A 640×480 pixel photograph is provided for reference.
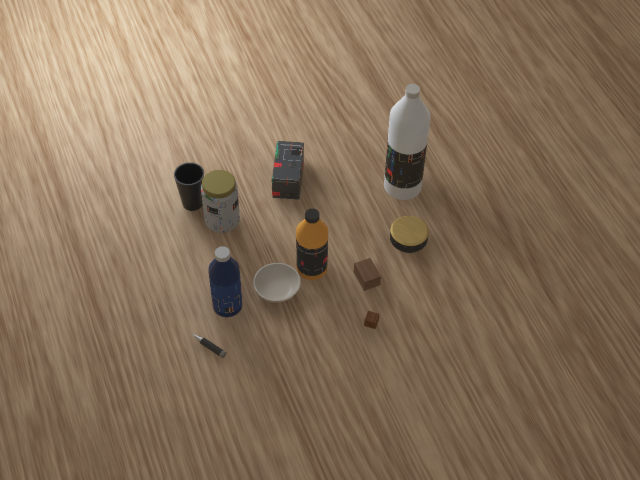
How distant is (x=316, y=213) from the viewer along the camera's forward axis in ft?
7.325

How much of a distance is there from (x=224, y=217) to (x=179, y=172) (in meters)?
0.152

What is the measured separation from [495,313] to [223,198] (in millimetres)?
634

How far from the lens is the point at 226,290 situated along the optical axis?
221.8 centimetres

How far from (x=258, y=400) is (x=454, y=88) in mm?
1008

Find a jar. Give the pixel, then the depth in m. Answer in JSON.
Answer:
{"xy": [220, 201], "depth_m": 2.344}

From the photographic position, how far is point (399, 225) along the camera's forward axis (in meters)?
2.408

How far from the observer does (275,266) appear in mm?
2353

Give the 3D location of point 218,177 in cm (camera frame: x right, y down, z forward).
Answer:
(-22.1, -13.6, 236.0)

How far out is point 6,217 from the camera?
2.457 meters

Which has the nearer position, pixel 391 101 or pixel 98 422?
pixel 98 422

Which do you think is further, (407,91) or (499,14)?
(499,14)

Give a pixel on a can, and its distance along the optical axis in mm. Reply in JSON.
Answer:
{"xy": [409, 234], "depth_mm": 2393}

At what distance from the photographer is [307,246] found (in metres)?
2.265

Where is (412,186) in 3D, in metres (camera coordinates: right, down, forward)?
(0.211, -0.122, 2.468)

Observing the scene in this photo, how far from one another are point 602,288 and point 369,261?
50.9cm

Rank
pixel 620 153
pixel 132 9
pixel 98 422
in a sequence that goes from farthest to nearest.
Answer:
pixel 132 9 → pixel 620 153 → pixel 98 422

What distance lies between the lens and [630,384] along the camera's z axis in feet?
7.228

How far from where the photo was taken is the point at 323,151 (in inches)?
102.00
